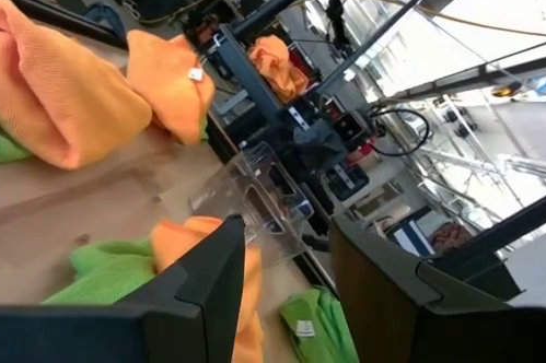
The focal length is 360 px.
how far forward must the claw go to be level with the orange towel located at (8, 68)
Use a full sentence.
The forward offset of the orange towel located at (8, 68) from the gripper's fingertips along the gripper's pointing direction is 184 millimeters.
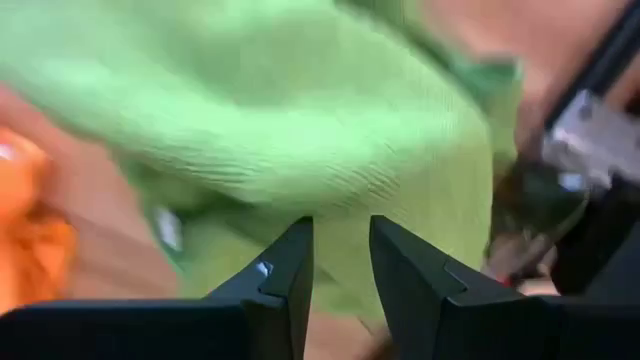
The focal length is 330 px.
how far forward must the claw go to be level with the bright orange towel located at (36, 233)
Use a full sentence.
The forward offset of the bright orange towel located at (36, 233) from the gripper's fingertips along the gripper's pointing direction is 180 millimeters.
